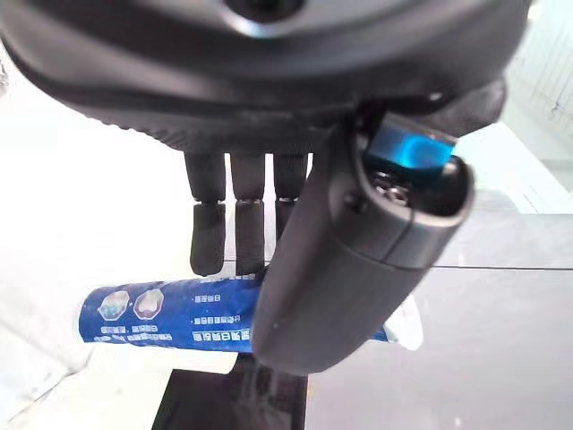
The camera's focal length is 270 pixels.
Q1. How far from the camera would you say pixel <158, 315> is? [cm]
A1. 11.9

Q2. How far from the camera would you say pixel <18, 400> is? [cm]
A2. 19.7

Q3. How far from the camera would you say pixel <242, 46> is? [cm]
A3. 4.3

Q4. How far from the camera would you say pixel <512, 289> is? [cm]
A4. 69.0

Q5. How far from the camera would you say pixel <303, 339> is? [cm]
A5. 7.1

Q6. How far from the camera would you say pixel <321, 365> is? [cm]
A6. 8.1

